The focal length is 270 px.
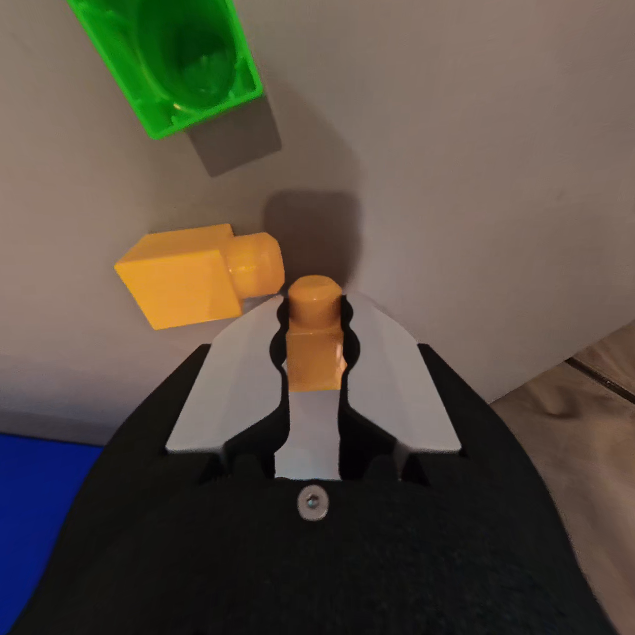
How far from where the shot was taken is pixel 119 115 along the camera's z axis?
95 millimetres

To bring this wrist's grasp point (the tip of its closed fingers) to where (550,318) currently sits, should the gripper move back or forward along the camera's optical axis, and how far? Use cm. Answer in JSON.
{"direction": "forward", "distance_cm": 4.1}

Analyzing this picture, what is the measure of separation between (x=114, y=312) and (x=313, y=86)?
0.466ft

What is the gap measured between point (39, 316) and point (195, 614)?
168mm

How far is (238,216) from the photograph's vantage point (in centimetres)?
12.0

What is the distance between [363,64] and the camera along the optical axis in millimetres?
94

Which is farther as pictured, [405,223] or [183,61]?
[405,223]

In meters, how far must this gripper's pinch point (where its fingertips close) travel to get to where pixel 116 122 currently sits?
0.105

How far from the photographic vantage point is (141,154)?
10.3 cm

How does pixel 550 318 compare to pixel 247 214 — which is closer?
pixel 247 214

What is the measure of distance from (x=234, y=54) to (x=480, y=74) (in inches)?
3.50

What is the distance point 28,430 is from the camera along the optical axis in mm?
192

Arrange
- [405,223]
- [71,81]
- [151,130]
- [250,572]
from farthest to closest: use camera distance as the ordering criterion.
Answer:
[405,223], [71,81], [151,130], [250,572]

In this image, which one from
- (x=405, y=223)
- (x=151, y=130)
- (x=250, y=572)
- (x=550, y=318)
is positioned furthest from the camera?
(x=550, y=318)

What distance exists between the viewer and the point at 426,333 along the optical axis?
7.06 inches

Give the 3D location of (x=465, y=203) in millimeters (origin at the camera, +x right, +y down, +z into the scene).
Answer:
(71, -55, 128)

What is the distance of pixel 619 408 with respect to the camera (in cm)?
23.8

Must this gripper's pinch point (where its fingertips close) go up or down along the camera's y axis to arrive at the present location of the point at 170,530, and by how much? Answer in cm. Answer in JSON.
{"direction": "down", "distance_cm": 4.6}

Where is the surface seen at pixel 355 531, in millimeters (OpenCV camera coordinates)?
(7, 36, 45)

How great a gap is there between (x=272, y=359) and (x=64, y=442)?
8.85 inches

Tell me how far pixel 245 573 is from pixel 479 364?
21.4 cm

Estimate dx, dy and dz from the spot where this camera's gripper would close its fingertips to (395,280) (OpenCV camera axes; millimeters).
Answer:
(45, -11, 8)

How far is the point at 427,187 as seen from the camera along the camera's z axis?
0.401 feet

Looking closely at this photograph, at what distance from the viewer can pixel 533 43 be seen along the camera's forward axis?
3.77 inches

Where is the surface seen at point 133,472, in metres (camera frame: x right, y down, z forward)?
(-0.040, 0.033, 0.057)

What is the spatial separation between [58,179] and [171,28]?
2.80 inches

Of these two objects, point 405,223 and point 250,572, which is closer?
point 250,572
